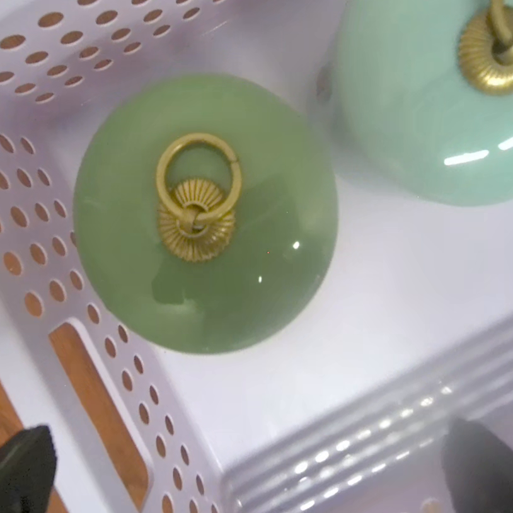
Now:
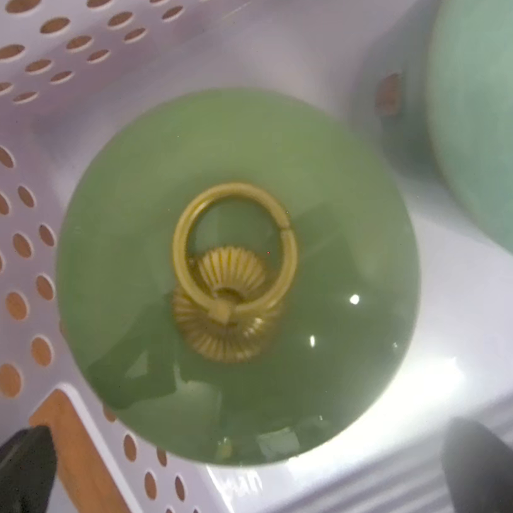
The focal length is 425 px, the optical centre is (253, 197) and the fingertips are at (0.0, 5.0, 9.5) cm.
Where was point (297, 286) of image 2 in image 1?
[244, 203]
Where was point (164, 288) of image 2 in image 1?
[150, 209]
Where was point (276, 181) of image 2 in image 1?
[227, 131]
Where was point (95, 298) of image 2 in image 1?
[100, 221]
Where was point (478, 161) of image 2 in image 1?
[373, 123]
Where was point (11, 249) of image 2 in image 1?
[33, 213]
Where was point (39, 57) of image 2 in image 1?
[58, 63]
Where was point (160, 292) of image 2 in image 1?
[148, 212]
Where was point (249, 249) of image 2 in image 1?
[209, 179]
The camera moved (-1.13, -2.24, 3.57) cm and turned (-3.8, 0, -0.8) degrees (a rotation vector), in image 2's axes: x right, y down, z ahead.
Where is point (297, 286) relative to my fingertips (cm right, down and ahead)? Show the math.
Match in image 1: (244, 203)
Lens distortion: small
Corrected for the turn = (244, 203) rotated by (3.8, 0, 0.8) degrees = (244, 175)
Shift in y = 175 - 286 = -111 px
Pixels from centre = 175 - 197 = -22 px
Depth = (focal length · move down - pixels from centre · move ahead) / shift = (425 · (-2.24) - (-22) · 3.57) / (-111) = (-952 - (-78.54)) / (-111) = -873.46 / (-111) = 7.9 cm
Right of the camera = (x - centre x) · depth / focal length = (297 - 253) · 7.9 / 425 = 0.8 cm
Down from the camera = (y - centre y) · depth / focal length = (286 - 197) · 7.9 / 425 = 1.7 cm
From the fingertips = (right, down, depth) - fingertips = (0.8, 1.7, 7.9) - (0.0, 5.0, 9.5) = (0.8, -3.3, -1.6) cm
Is that point where the fingertips would close? no
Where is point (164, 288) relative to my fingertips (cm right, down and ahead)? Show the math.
Match in image 1: (150, 209)
Lens distortion: small
Corrected for the turn = (150, 209) rotated by (3.8, 0, 0.8) degrees = (150, 179)
Shift in y = 179 - 288 = -109 px
Pixels from centre = 179 - 197 = -18 px
Depth = (focal length · move down - pixels from centre · move ahead) / shift = (425 · (-2.24) - (-18) · 3.57) / (-109) = (-952 - (-64.26)) / (-109) = -887.74 / (-109) = 8.1 cm
Right of the camera = (x - centre x) · depth / focal length = (164 - 253) · 8.1 / 425 = -1.7 cm
Down from the camera = (y - centre y) · depth / focal length = (288 - 197) · 8.1 / 425 = 1.7 cm
From the fingertips = (right, down, depth) - fingertips = (-1.7, 1.7, 8.1) - (0.0, 5.0, 9.5) = (-1.7, -3.3, -1.4) cm
Is that point where the fingertips would close? no
